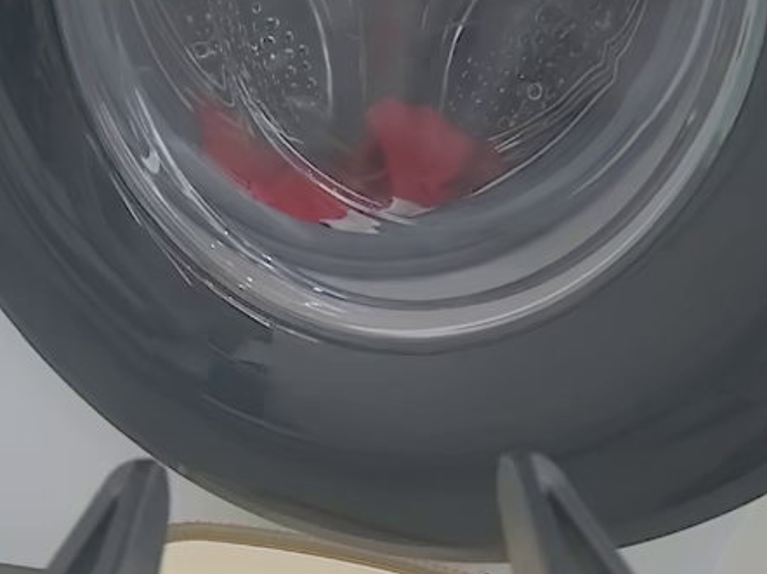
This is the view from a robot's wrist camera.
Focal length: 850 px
Does the clothes seen at <424, 151> surpass 4 inches in width? Answer: No
What's the depth of the clothes seen at <424, 151> in this frame? Measure in inches. Leave out the unit. Answer: 19.2
How long is the clothes seen at <424, 151> from one end to the other? Measure in inches. Leave out the unit. Answer: 2.9
